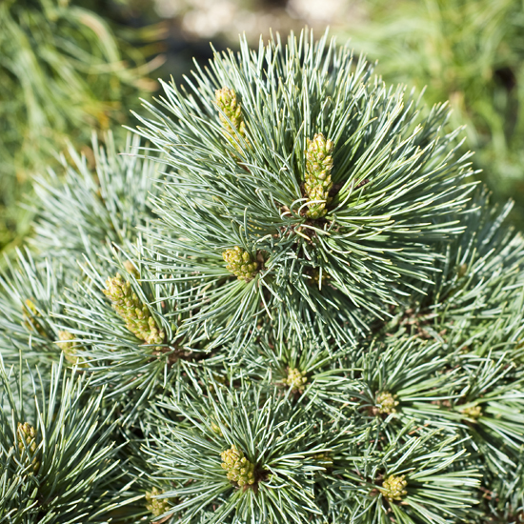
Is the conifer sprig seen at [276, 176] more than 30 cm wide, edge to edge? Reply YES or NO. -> NO
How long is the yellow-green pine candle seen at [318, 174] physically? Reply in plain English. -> The true length of the yellow-green pine candle seen at [318, 174], not its pixel size, is 2.9 cm.
